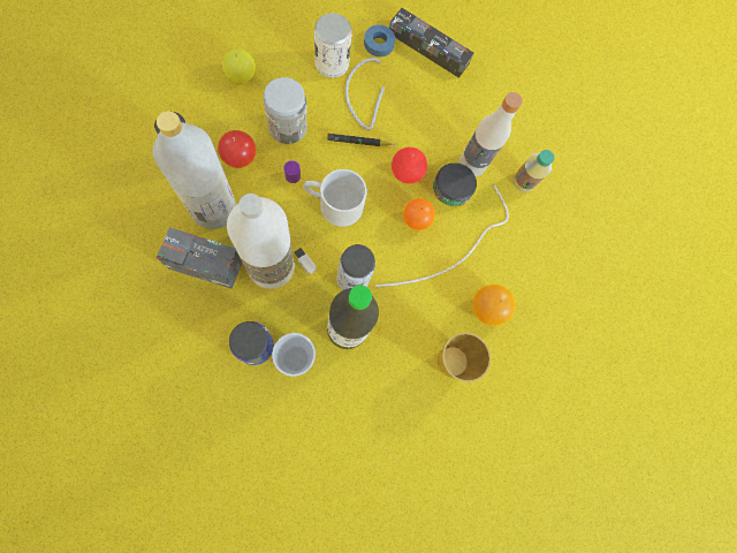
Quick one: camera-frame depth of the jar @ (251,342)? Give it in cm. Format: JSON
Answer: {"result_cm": 82.4}
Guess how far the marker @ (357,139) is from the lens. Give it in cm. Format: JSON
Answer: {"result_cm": 102.7}
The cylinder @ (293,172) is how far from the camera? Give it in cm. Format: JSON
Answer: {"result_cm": 97.1}
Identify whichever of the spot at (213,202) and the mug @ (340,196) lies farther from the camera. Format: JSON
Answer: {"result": "mug @ (340,196)"}
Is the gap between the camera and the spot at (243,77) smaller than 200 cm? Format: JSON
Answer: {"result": true}
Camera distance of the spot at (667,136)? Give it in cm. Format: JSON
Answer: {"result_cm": 112.4}
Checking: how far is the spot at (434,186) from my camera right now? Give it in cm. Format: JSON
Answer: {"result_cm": 101.5}
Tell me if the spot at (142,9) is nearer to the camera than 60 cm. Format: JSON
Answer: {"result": false}
